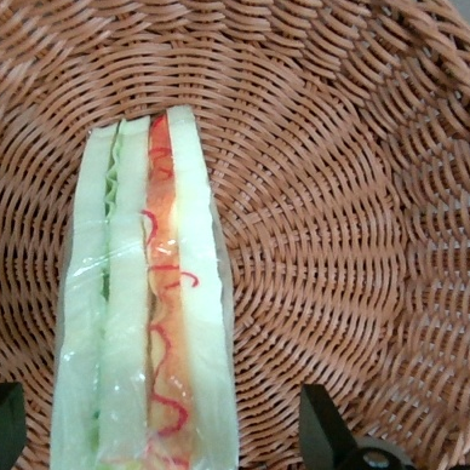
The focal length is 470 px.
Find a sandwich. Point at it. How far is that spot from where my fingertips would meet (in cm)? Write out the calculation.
Where the fingertips would meet: pixel (165, 395), depth ≈ 16.3 cm
Sandwich: pixel (143, 336), depth ≈ 13.7 cm
Ahead = object depth − fingertip depth = 13.7 − 16.3 = -2.6 cm
Right of the fingertips ≈ -0.5 cm
Down from the fingertips ≈ -2.6 cm
Distance = √(ahead² + right² + down²) = √((-2.6)² + (-0.5)² + (-2.6)²) = 3.7 cm
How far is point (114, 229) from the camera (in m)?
0.163
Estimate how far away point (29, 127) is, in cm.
21.9
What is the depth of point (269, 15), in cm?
20.2
